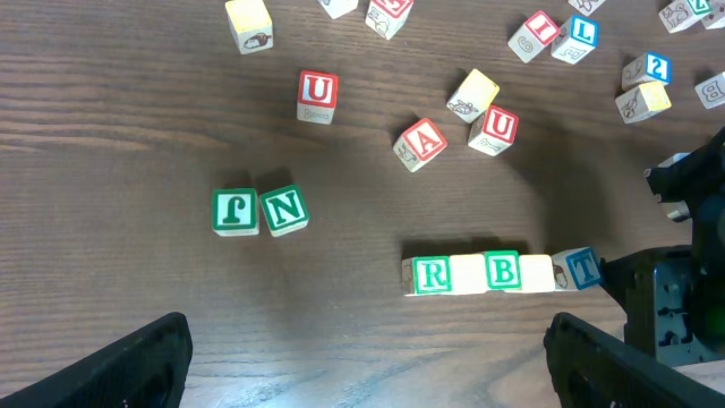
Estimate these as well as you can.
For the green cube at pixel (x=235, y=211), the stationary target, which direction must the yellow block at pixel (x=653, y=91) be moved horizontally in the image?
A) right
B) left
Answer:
B)
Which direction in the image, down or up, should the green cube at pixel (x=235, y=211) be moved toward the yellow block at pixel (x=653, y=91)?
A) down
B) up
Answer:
B)
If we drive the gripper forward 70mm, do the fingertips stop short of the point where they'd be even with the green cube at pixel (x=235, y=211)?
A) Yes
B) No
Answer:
A)
